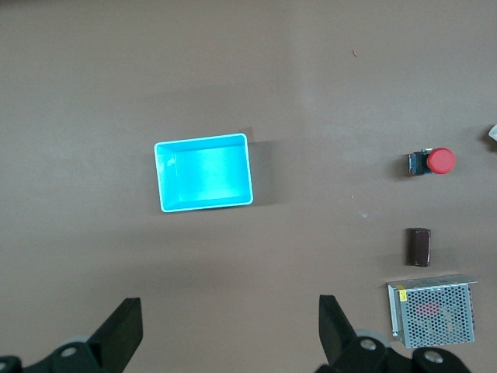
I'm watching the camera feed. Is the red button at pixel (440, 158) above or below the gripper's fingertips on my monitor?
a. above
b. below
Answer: a
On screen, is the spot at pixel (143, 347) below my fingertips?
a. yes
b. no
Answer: a
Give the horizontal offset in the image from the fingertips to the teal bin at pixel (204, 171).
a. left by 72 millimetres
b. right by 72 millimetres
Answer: a
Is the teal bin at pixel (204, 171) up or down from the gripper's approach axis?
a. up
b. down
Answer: a
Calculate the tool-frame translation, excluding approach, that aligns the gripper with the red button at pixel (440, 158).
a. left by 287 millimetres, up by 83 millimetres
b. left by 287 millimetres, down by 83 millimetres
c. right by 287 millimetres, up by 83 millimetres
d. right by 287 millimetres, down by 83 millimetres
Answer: c
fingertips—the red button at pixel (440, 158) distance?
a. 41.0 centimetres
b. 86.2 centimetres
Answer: a
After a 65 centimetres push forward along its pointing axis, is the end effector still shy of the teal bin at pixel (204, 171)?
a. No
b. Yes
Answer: a
